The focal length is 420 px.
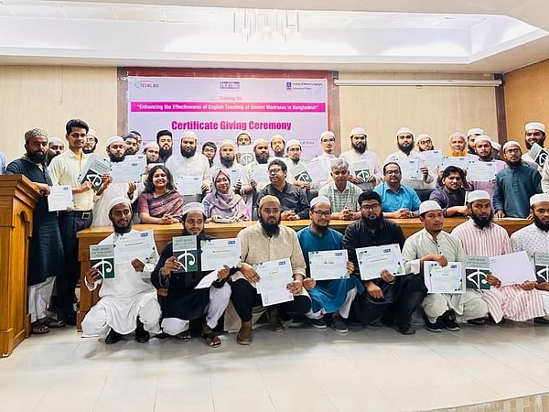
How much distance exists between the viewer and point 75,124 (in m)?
3.81

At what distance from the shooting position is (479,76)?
24.9 feet

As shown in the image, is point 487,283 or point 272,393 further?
point 487,283

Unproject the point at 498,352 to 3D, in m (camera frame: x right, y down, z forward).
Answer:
(1.52, 1.00, 2.88)

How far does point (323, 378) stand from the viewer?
8.09 ft

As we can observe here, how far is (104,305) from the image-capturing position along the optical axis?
309 centimetres

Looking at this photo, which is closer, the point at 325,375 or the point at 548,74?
the point at 325,375

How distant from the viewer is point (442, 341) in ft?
10.3

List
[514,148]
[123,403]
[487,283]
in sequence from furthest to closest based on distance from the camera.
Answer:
[514,148] → [487,283] → [123,403]

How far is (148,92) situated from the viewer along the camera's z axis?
667 centimetres

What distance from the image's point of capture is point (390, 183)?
427 cm

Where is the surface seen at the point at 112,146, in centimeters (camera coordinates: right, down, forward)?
(-166, -61, 420)

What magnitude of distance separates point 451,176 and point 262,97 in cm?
368

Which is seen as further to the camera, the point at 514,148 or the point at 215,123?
the point at 215,123

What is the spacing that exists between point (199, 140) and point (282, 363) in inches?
189

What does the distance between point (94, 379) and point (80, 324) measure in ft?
3.56

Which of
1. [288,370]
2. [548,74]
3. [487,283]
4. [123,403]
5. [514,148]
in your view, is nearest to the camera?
[123,403]

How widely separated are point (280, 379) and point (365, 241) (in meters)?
1.42

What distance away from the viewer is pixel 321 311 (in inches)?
134

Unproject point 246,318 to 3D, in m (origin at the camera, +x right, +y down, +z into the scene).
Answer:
(-0.21, 0.85, 3.15)

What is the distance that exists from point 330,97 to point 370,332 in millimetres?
4756

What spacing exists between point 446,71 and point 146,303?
661cm

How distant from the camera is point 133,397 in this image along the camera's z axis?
2210 millimetres
